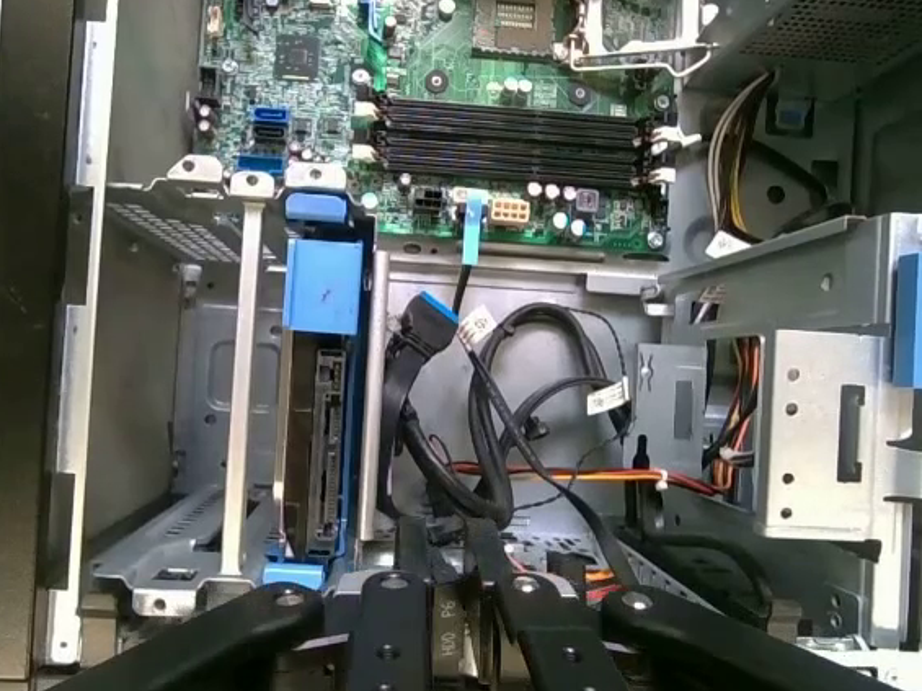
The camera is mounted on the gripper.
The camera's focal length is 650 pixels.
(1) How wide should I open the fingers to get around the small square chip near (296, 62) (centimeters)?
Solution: roughly 2.2 cm
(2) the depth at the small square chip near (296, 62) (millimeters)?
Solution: Around 327 mm.
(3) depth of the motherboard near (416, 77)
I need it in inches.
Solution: Somewhere near 13.0 in.
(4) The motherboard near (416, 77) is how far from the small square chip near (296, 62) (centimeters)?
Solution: Roughly 6.2 cm in a straight line.
